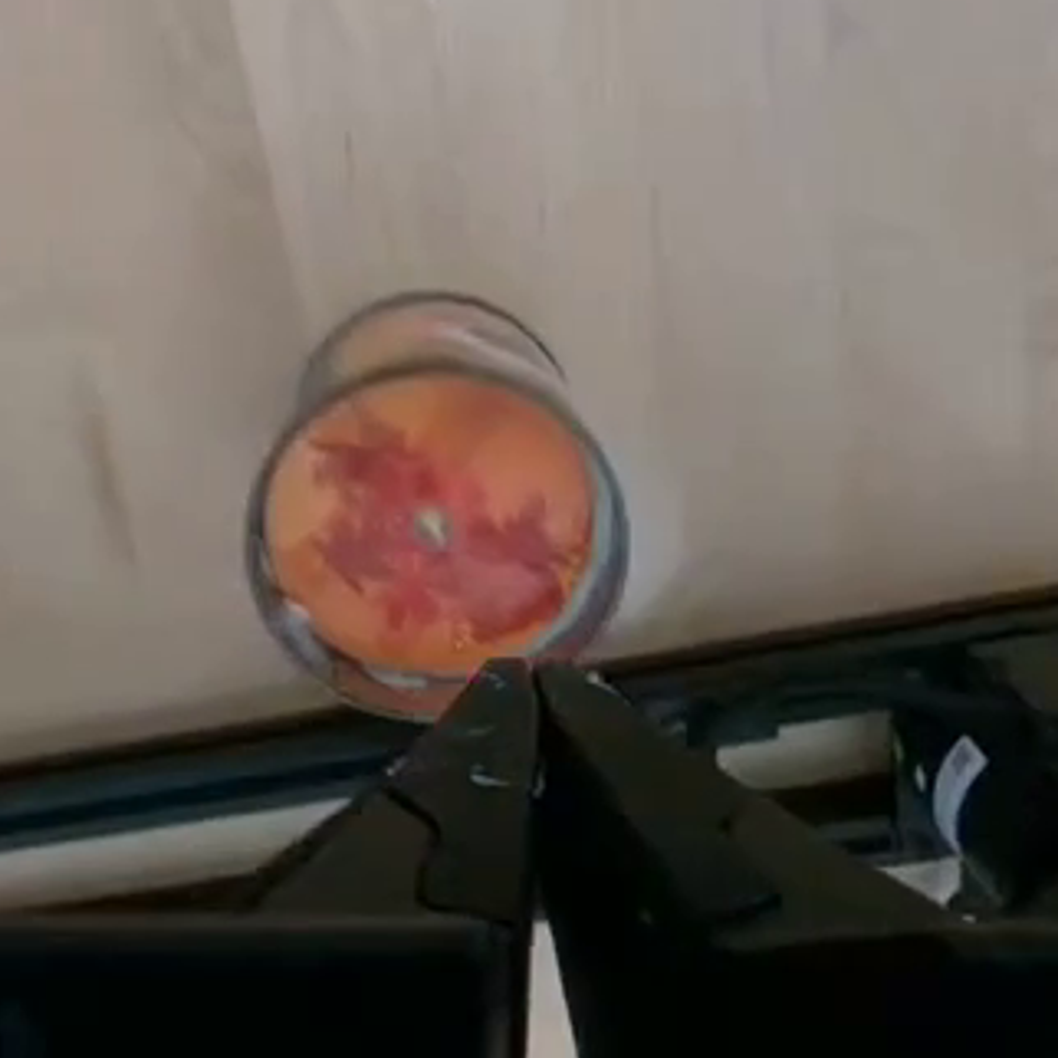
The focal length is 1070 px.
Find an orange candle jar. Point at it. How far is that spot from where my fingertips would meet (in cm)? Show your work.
Where the fingertips would meet: pixel (525, 705), depth ≈ 10.9 cm
Orange candle jar: pixel (438, 510), depth ≈ 22.1 cm
Forward = object depth - fingertip depth = 22.1 - 10.9 = 11.2 cm
Right of the fingertips ≈ -0.7 cm
Down from the fingertips ≈ -2.1 cm
Total distance = √(forward² + right² + down²) = √(11.2² + (-0.7)² + (-2.1)²) = 11.4 cm
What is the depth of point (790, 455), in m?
0.30
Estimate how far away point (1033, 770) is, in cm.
26.5
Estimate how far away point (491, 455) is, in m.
0.22
